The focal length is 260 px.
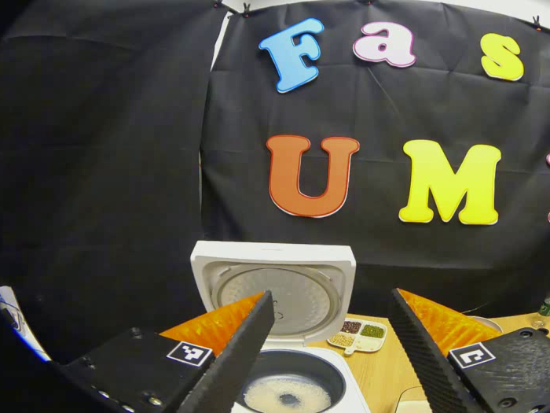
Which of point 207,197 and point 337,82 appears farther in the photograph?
point 207,197

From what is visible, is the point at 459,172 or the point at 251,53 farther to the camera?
the point at 251,53

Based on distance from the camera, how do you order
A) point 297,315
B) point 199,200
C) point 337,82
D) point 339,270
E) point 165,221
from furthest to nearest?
point 199,200 → point 165,221 → point 337,82 → point 297,315 → point 339,270

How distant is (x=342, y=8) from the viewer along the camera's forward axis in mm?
654

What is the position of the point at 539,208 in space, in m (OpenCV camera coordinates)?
(0.804, 0.034, 0.452)

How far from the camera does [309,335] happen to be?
1.366ft

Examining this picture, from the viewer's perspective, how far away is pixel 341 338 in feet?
1.89

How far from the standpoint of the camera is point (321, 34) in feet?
2.33

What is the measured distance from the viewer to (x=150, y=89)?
66.3 centimetres

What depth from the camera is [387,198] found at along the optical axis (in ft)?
2.39

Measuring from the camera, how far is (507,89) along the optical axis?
0.46 m

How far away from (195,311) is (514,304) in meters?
1.21

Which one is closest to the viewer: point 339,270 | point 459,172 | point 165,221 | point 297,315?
point 339,270

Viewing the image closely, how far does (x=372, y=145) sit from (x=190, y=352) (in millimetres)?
783

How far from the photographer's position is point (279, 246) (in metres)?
0.34

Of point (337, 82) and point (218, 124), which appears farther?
point (218, 124)

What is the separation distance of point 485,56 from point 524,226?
69.3 centimetres

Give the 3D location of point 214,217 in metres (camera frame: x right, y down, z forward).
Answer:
(-0.240, 0.051, 0.964)

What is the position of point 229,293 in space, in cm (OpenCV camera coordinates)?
(-7.6, 14.7, 35.9)

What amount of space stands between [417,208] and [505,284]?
46.3 centimetres

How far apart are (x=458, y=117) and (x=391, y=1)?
0.60 meters

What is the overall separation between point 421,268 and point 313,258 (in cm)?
56.5

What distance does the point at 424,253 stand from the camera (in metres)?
0.68
